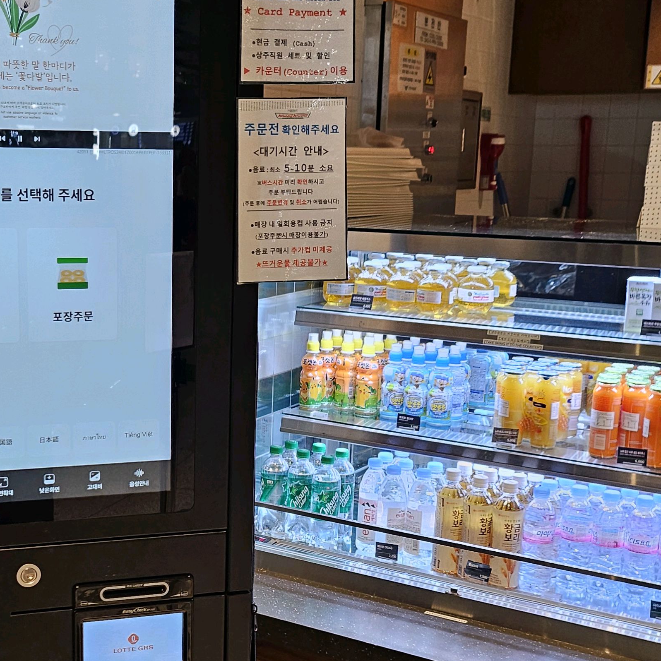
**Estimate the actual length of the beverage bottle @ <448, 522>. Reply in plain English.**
0.7ft.

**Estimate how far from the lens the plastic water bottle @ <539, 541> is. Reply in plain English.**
Roughly 9.5ft.

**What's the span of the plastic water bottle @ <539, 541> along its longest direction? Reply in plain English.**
0.7ft end to end.

